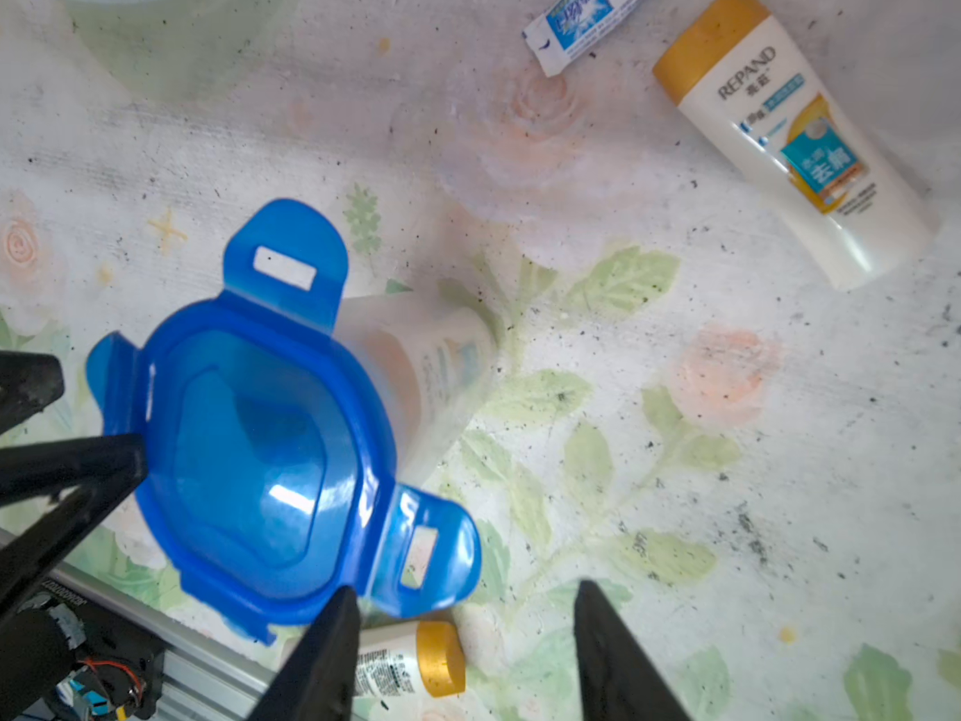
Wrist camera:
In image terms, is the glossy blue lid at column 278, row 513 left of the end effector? yep
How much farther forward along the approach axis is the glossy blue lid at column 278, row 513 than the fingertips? Looks like 2.3 centimeters.
